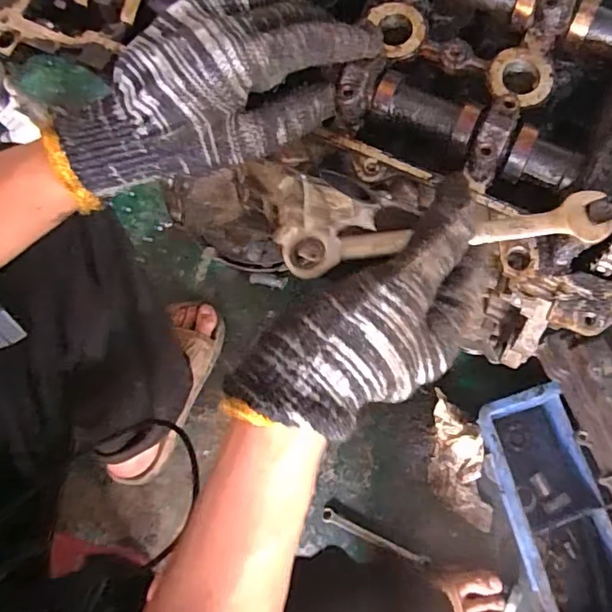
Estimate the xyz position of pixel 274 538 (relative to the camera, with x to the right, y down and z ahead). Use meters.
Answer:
(-0.010, 0.100, 0.251)

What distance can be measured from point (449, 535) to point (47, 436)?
505 mm

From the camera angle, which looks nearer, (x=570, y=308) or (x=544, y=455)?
(x=570, y=308)

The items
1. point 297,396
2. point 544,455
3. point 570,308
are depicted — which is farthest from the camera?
point 544,455

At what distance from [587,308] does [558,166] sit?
0.277 ft

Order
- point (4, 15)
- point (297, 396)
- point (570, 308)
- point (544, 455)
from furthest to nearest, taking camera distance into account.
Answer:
1. point (544, 455)
2. point (4, 15)
3. point (570, 308)
4. point (297, 396)

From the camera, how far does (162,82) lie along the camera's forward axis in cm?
29.3

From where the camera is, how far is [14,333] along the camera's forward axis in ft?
1.196

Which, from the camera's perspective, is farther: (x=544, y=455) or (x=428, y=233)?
(x=544, y=455)

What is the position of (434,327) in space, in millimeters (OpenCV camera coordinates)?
(64, 9, 256)

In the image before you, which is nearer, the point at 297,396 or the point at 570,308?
the point at 297,396

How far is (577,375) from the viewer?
0.619 m

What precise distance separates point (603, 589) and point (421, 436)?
282mm

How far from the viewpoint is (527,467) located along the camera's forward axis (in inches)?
28.49

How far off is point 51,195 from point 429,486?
60.2cm

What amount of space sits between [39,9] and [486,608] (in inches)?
29.28

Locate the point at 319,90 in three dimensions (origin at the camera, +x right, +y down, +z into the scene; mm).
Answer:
(11, -125, 306)

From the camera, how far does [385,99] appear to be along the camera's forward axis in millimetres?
311

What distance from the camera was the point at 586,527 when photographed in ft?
2.209

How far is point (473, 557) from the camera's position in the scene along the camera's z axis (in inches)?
27.74

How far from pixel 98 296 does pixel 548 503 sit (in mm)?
601

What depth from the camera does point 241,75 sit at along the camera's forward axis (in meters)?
0.286

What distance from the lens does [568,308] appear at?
289 millimetres
